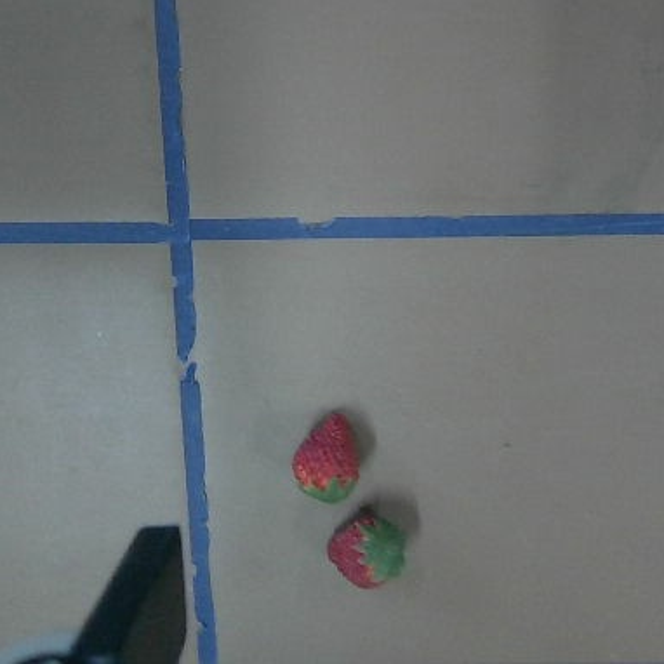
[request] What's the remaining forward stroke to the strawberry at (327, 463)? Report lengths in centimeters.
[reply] 19.7
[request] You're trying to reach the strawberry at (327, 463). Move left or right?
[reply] left
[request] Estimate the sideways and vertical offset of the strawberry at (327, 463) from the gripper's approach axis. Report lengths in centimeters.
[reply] left: 3.0, then down: 5.9
